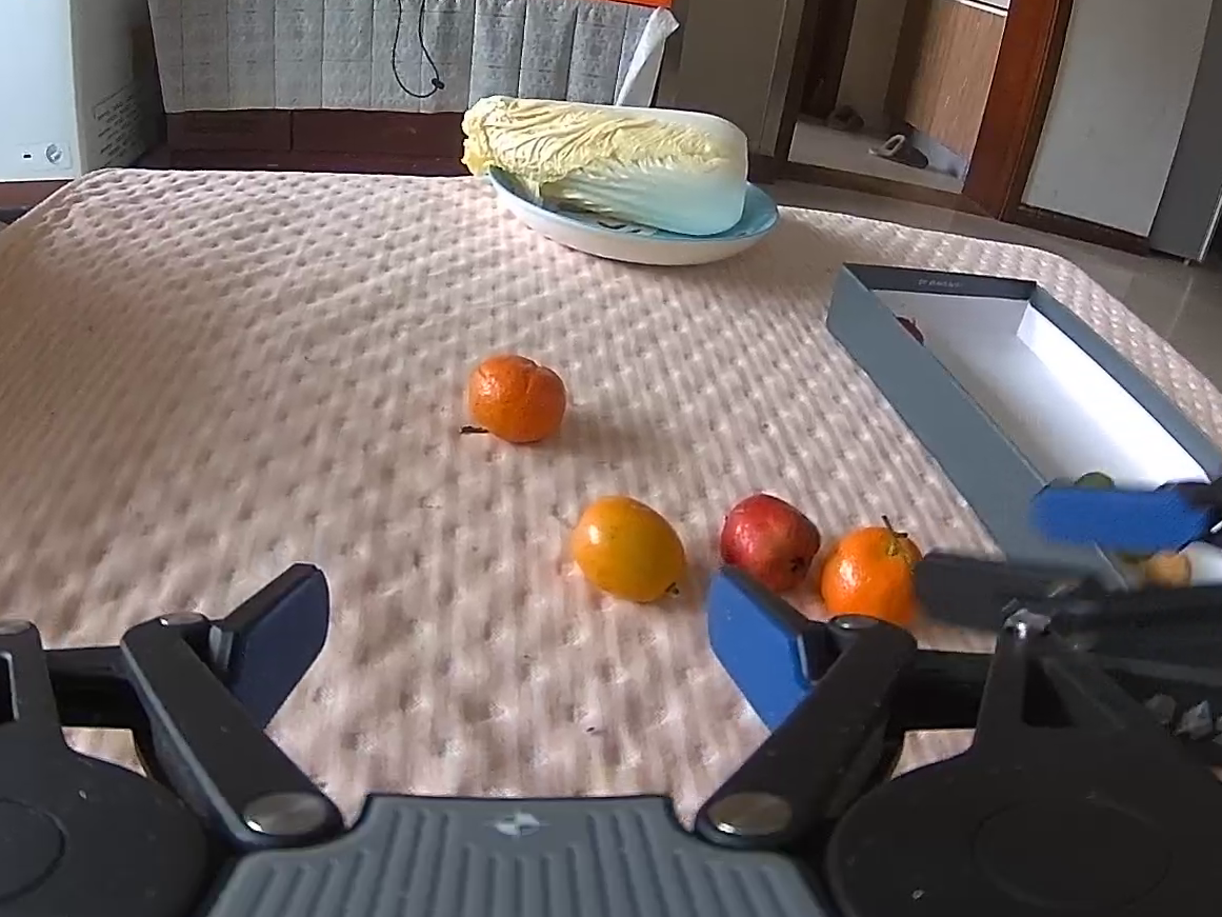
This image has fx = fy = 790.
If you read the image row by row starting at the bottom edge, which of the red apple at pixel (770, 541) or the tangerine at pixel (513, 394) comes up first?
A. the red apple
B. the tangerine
A
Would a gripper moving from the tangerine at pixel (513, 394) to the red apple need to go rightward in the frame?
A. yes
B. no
A
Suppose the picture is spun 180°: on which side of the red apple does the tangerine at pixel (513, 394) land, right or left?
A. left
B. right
B
